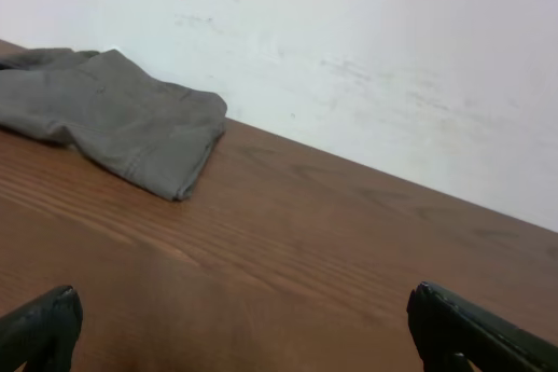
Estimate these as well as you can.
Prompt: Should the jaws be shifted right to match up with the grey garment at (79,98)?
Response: No

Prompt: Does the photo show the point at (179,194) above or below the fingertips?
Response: Above

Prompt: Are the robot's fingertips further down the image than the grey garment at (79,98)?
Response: Yes

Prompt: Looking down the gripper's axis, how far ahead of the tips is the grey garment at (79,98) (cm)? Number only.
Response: 35.5

